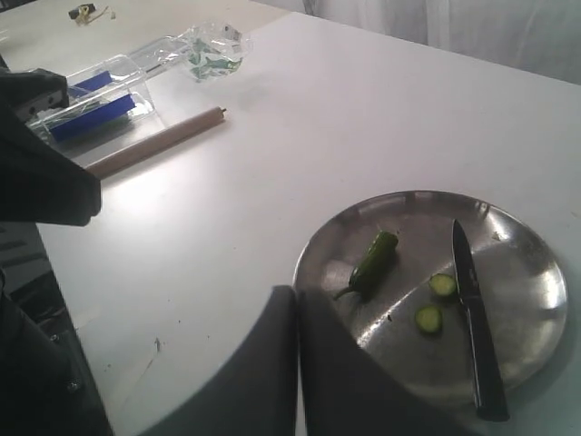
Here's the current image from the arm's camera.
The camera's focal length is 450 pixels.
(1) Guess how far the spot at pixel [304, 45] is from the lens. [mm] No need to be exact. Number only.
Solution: 1040
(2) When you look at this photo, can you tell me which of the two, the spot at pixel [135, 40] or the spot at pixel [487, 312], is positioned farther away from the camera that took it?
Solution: spot at pixel [135, 40]
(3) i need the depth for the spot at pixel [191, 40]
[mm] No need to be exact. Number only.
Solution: 929
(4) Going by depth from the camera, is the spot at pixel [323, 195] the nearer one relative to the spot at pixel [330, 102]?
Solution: yes
